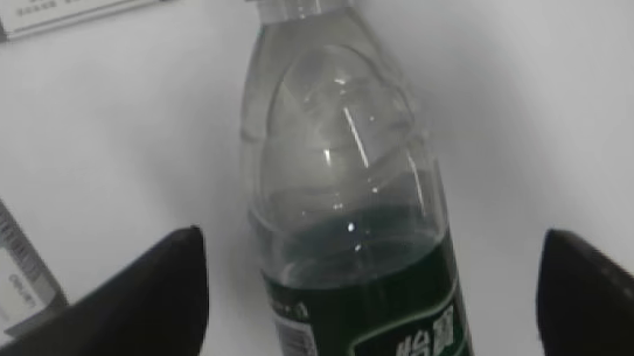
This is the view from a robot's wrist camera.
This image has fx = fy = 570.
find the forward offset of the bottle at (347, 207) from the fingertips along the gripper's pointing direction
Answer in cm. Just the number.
3.5
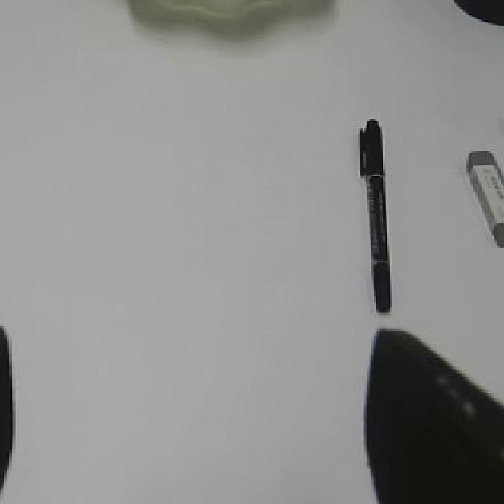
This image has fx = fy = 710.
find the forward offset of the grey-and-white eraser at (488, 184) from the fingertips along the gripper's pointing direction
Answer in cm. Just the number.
31.4
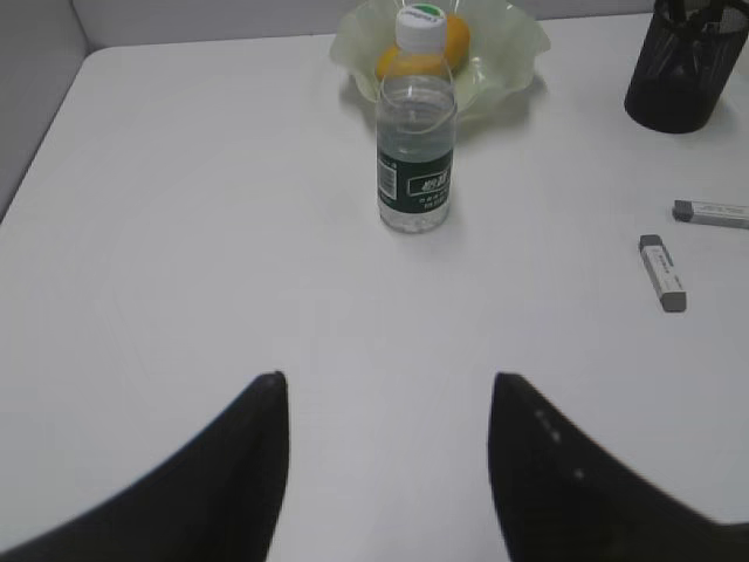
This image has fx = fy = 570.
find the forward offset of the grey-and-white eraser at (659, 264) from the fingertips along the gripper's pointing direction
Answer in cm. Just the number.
30.4
